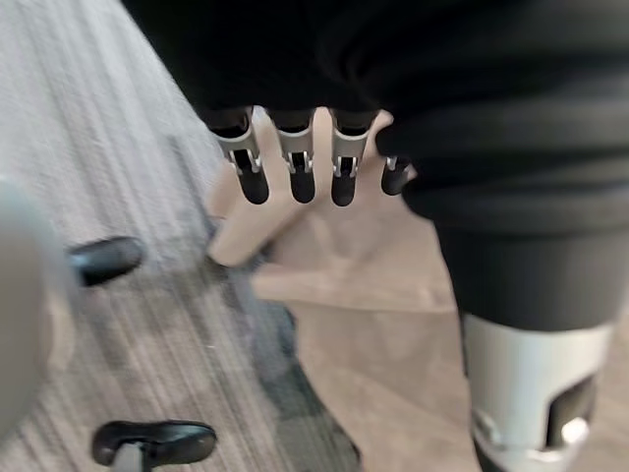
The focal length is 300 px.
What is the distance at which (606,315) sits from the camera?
0.060 meters

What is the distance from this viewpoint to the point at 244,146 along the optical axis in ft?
0.445

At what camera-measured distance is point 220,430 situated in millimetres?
571

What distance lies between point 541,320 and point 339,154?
0.397 feet

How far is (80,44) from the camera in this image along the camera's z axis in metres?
0.509

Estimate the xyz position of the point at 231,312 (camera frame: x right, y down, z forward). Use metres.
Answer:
(-0.179, 0.132, 0.586)

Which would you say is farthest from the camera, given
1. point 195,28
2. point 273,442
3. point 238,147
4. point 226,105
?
point 273,442

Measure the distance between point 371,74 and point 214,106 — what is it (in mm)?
57

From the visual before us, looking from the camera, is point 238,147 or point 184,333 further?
point 184,333

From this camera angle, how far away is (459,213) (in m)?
0.060

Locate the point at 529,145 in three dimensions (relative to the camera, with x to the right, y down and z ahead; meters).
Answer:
(0.034, -0.016, 0.049)

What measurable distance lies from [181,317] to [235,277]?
0.119 meters

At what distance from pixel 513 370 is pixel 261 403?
632mm

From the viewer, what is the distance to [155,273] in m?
0.540

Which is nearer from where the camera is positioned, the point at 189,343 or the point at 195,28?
the point at 195,28

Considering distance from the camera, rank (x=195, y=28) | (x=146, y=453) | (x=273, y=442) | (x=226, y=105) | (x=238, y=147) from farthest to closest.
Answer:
1. (x=273, y=442)
2. (x=146, y=453)
3. (x=238, y=147)
4. (x=226, y=105)
5. (x=195, y=28)

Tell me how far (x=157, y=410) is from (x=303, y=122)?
0.604 meters

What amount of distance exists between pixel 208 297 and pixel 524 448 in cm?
57.0

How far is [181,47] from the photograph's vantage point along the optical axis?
0.236 feet

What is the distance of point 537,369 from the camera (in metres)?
0.065

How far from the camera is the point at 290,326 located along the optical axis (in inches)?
24.47

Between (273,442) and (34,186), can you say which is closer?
(34,186)

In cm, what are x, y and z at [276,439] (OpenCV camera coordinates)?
(-9.3, 39.7, 60.9)
